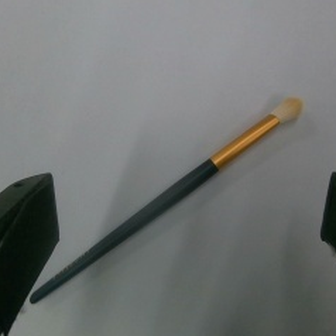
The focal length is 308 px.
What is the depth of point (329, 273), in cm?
14.0
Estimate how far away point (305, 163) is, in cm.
14.5
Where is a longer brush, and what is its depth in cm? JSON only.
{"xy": [170, 189], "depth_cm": 14.7}
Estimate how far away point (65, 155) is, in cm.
15.4
